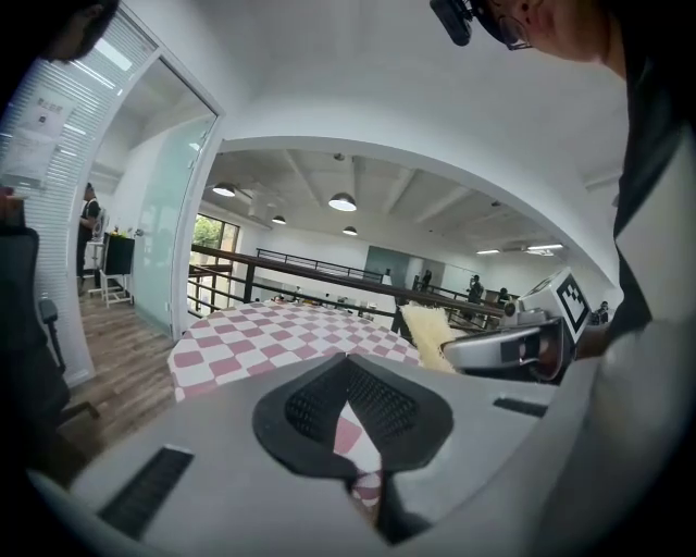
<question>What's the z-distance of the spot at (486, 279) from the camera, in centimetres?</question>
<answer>It's about 626.8 centimetres away.</answer>
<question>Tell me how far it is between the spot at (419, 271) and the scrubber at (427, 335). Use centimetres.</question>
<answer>Approximately 717.9 centimetres.</answer>
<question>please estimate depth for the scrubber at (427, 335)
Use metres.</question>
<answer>About 0.143 metres.</answer>
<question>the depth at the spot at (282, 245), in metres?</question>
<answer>About 6.897 metres from the camera.</answer>
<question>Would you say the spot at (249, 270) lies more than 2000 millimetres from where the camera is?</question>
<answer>nope</answer>
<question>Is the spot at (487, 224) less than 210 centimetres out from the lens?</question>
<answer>nope</answer>
